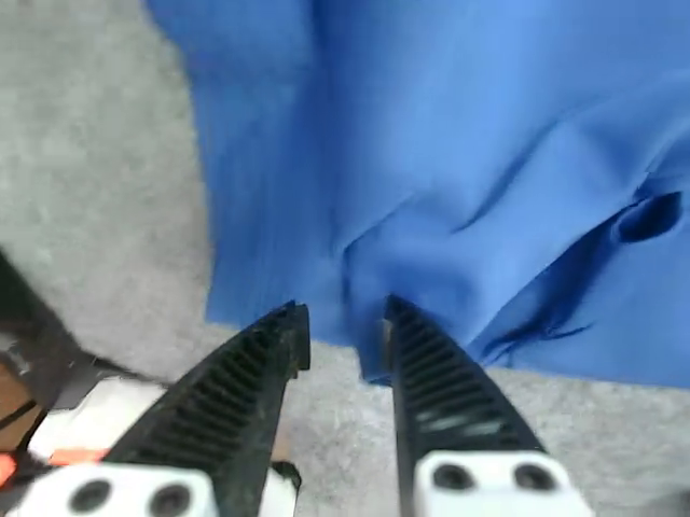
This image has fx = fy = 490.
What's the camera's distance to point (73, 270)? Approximately 0.161 metres.
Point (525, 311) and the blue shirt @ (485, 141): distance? Best guess: 0.060 metres.
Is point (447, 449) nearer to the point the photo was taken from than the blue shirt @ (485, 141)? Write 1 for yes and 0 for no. 1
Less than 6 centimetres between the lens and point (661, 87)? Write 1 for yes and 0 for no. 0
